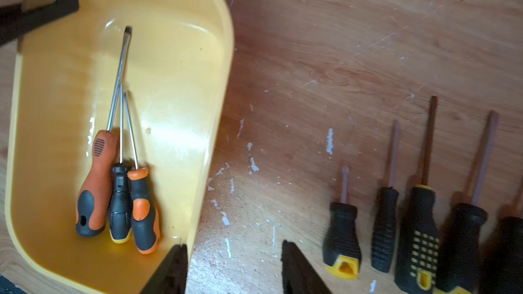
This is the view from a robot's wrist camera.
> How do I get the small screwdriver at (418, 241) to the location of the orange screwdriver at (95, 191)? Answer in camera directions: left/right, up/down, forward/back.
Left: 30.7 cm, then up: 3.8 cm, then forward: 1.8 cm.
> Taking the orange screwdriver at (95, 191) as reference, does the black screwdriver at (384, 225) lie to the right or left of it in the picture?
Right.
